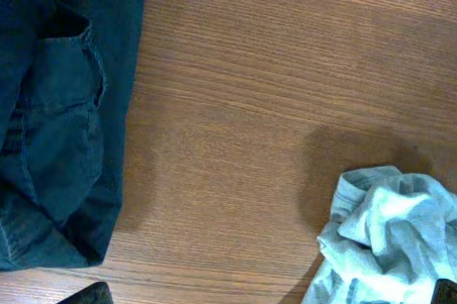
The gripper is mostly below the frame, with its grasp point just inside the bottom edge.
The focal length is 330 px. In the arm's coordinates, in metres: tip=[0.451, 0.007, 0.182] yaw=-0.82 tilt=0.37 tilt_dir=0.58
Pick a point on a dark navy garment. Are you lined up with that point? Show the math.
Dark navy garment: at (43, 52)
Going straight down, the gripper lands at: (260, 202)
Error right in the image ≈ -0.127 m
Error up in the image ≈ 0.101 m
Image right, in the arm's axes = (cos(yaw), sin(yaw)) = (cos(-0.82), sin(-0.82)) = (0.682, -0.731)
Image up, in the arm's axes = (-sin(yaw), cos(yaw)) = (0.731, 0.682)
Move = error right × image right + error up × image up = -0.127 × (0.682, -0.731) + 0.101 × (0.731, 0.682) = (-0.013, 0.162) m
Goal = tip + move = (0.451, 0.007) + (-0.013, 0.162) = (0.438, 0.169) m
Length of the move = √((-0.013)² + 0.162²) = 0.163 m
Lined up (within 0.02 m)? 0.163 ≥ 0.02, so no
